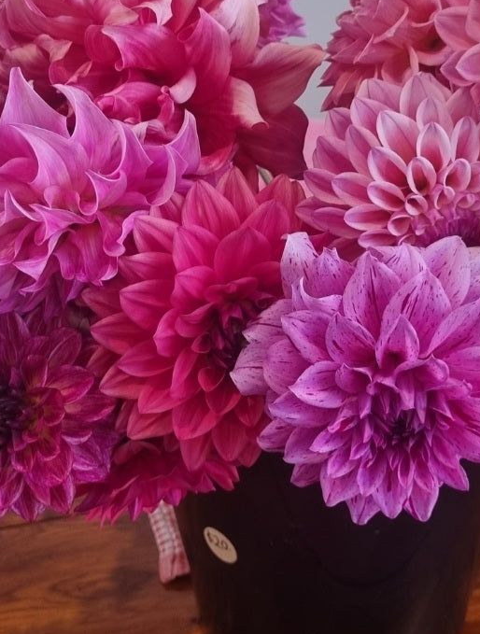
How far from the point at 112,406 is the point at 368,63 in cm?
17

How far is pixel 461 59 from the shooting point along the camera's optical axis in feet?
1.03

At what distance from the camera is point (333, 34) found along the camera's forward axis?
0.41 metres

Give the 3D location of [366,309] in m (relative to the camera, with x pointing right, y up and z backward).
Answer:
(0.04, 0.00, -0.29)

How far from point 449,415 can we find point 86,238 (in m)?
0.13

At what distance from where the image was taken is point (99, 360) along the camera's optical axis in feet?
1.10

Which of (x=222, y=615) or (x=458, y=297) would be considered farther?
(x=222, y=615)

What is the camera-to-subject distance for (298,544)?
0.41 m

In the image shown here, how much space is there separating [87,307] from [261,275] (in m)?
0.07

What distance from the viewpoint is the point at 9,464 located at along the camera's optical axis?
0.34 metres

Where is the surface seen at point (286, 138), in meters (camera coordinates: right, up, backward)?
(0.02, 0.07, -0.36)

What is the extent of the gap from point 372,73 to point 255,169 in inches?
2.5

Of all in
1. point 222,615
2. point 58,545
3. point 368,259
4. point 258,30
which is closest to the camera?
point 368,259

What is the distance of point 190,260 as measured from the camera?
314mm

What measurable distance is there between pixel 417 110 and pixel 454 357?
9cm

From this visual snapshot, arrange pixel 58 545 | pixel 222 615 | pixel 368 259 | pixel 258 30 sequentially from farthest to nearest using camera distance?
1. pixel 58 545
2. pixel 222 615
3. pixel 258 30
4. pixel 368 259

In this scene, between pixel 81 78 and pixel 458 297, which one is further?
pixel 81 78

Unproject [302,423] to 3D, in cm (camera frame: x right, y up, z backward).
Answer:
(2, -3, -29)

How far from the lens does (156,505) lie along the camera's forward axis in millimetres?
354

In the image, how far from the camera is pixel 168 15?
331mm

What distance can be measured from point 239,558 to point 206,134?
0.19 meters

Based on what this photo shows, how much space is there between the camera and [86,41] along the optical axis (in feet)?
1.11

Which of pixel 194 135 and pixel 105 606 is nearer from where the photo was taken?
pixel 194 135
